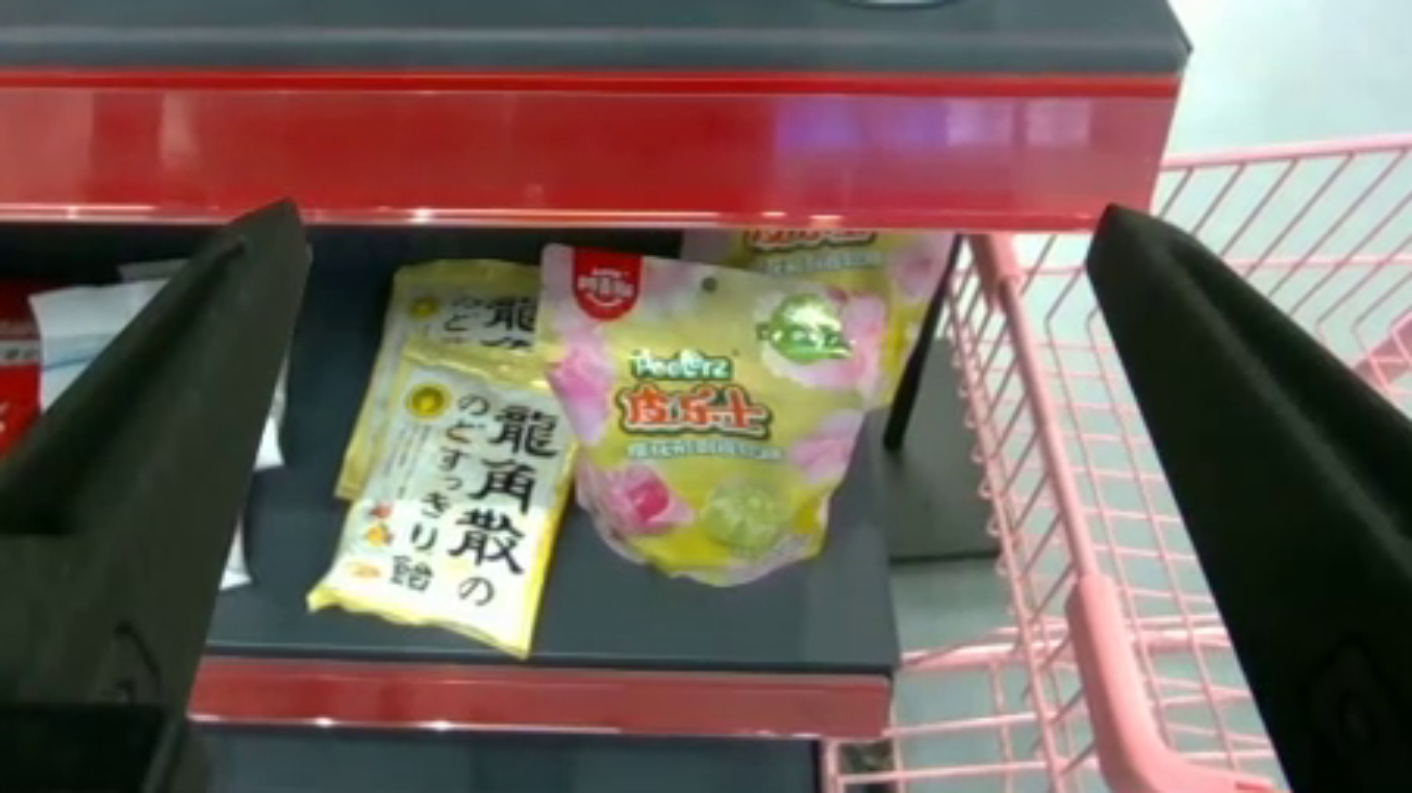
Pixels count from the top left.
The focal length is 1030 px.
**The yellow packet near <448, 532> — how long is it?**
Approximately 17.5cm

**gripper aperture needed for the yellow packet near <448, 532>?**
Approximately 11.5cm

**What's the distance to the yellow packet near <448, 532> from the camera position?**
Approximately 59.2cm

